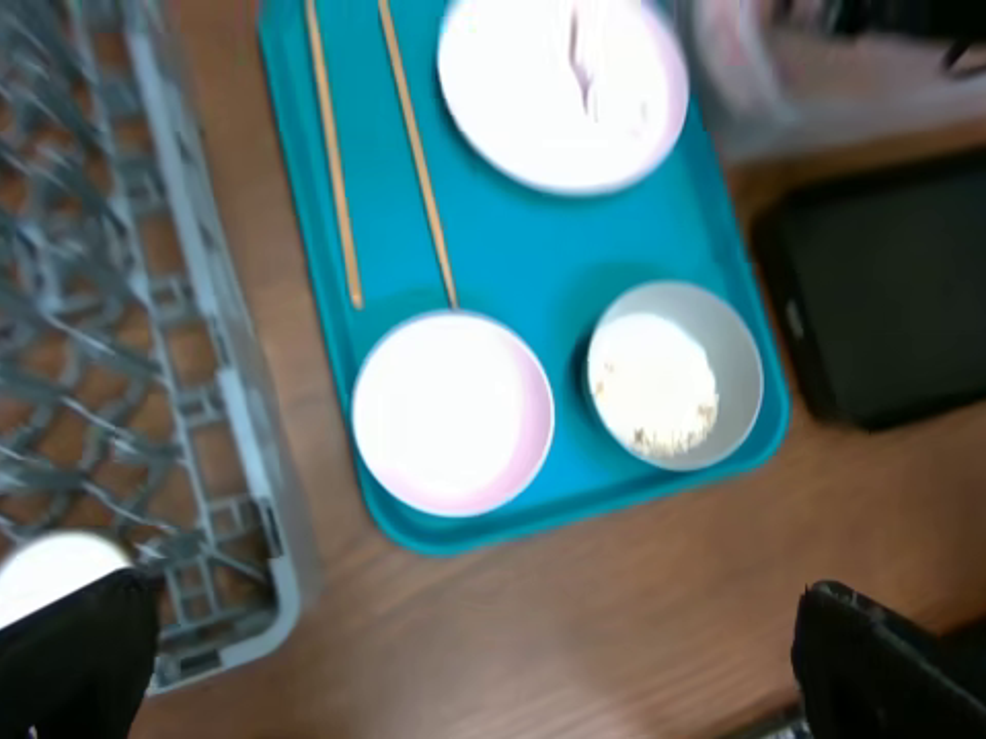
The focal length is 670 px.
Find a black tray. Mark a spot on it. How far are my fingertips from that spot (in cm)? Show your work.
Where the fingertips would meet: pixel (471, 607), depth ≈ 9.5 cm
Black tray: pixel (950, 296), depth ≈ 52.4 cm
Forward = object depth − fingertip depth = 52.4 − 9.5 = 42.9 cm
Right of the fingertips ≈ 37.5 cm
Down from the fingertips ≈ -9.3 cm
Total distance = √(forward² + right² + down²) = √(42.9² + 37.5² + (-9.3)²) = 57.7 cm
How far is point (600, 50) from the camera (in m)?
0.501
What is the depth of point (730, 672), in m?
0.448
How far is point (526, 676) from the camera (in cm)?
42.5
